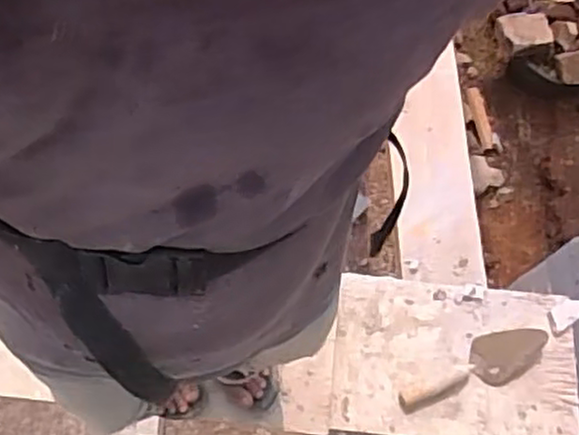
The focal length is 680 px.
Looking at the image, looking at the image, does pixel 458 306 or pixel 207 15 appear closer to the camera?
pixel 207 15

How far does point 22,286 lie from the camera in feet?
1.257

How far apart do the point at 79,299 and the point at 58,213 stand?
63mm

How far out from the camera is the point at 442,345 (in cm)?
146.5

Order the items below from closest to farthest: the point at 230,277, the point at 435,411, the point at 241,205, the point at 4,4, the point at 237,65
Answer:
the point at 4,4 < the point at 237,65 < the point at 241,205 < the point at 230,277 < the point at 435,411

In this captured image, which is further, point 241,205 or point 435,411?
point 435,411

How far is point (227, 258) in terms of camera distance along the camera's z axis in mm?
354

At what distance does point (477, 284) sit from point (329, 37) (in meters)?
1.389

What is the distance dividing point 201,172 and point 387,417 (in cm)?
121.8

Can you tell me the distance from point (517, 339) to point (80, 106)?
1.362 m

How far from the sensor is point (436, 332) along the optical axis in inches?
58.06

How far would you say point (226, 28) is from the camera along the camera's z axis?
21.7 centimetres

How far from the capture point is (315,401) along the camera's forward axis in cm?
136.5

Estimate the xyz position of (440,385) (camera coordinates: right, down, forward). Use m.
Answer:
(0.304, 0.336, 1.436)

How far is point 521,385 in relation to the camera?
1467mm

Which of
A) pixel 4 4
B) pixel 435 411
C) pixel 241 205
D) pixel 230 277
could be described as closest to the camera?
pixel 4 4

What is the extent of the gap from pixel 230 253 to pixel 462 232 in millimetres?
1330

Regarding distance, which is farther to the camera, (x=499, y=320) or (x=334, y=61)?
(x=499, y=320)

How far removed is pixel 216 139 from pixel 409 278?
4.447ft

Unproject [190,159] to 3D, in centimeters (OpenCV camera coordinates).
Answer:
(-4.2, -2.4, 28.1)

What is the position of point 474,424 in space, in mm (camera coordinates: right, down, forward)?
(367, 408, 1426)

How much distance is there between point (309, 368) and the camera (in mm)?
1381

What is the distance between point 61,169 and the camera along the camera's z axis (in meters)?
0.293
